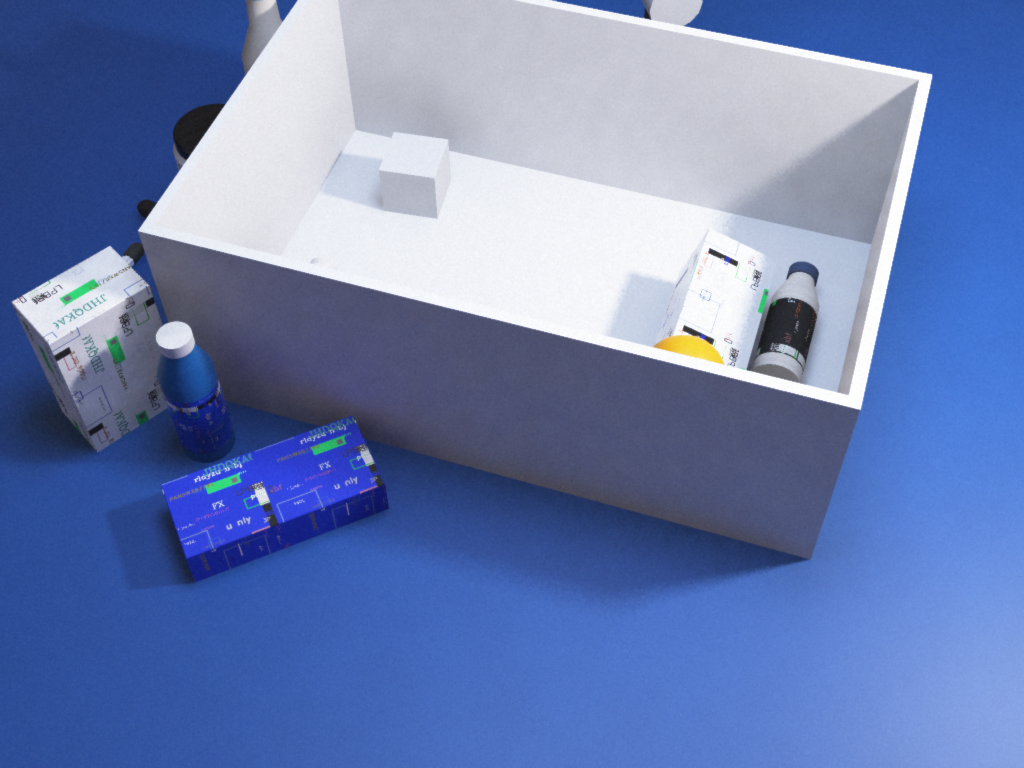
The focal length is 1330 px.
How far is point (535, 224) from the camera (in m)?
1.409
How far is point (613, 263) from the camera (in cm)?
137.3
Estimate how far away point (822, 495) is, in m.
1.084
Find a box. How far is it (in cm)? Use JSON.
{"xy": [274, 497], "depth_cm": 115.7}
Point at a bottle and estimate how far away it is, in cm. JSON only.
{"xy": [789, 325], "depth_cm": 125.9}
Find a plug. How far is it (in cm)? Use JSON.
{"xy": [133, 253], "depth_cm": 137.4}
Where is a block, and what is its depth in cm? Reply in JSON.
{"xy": [415, 175], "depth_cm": 137.1}
